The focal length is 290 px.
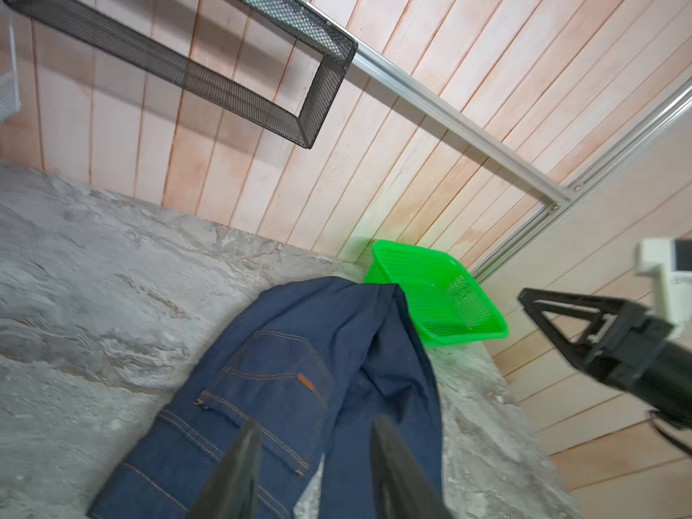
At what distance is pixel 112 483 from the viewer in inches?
9.39

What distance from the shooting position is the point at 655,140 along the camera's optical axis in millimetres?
745

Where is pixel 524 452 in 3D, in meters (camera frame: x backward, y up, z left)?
(-0.646, -0.380, -0.371)

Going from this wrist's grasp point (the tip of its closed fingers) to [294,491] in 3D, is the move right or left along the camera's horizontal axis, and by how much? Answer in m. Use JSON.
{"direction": "left", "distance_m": 0.047}

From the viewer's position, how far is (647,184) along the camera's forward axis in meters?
0.740

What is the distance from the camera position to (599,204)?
80.0cm

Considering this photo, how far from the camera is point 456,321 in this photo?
0.843 metres

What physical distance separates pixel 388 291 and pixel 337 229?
0.738 ft

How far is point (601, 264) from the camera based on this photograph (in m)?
0.772

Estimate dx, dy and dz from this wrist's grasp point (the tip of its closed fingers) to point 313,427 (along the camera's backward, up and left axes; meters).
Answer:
(-0.271, -0.147, 0.031)

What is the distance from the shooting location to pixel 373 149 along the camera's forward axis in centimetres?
62.1

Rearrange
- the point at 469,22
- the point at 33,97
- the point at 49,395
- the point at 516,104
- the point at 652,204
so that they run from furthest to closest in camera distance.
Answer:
the point at 652,204
the point at 516,104
the point at 469,22
the point at 33,97
the point at 49,395

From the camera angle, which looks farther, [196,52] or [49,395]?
[196,52]

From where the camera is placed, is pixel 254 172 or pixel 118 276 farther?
pixel 254 172

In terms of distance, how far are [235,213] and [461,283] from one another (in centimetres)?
65.0

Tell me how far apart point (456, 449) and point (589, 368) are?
348 mm

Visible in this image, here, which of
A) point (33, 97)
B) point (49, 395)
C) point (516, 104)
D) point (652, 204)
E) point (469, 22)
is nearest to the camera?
point (49, 395)

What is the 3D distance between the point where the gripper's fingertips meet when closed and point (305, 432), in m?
0.300

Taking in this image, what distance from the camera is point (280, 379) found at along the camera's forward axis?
377 mm

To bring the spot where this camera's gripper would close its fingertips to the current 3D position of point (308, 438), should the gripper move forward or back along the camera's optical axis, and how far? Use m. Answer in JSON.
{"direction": "forward", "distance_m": 0.258}

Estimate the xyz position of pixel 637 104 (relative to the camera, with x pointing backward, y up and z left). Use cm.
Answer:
(-71.8, 31.3, -62.4)

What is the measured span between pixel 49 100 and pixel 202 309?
14.87 inches

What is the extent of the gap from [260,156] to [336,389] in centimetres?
41.8

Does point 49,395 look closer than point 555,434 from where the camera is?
Yes

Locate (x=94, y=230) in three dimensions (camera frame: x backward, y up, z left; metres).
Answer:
(-0.419, 0.043, 0.398)

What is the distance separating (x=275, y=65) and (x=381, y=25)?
180 millimetres

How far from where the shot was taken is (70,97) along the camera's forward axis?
1.335ft
